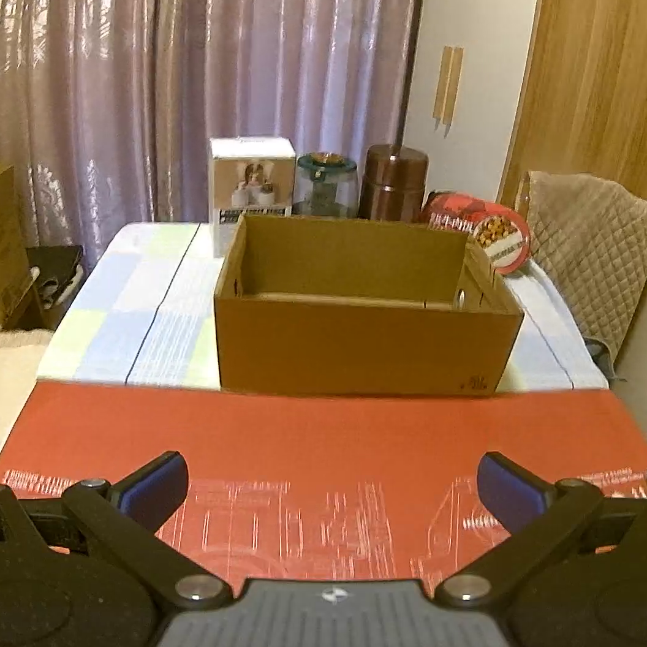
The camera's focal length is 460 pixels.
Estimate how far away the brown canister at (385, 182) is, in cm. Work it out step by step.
True size ≈ 10.7 cm
Endpoints: (362, 179), (424, 187)
Apparent size = sqrt((424 - 362)^2 + (187 - 179)^2) = 63 px
Distance = focal length * true size / apparent size = 460 * 10.7 / 63 = 78.1 cm
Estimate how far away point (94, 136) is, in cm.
138.1
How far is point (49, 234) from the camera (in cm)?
159.9
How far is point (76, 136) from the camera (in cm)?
137.8
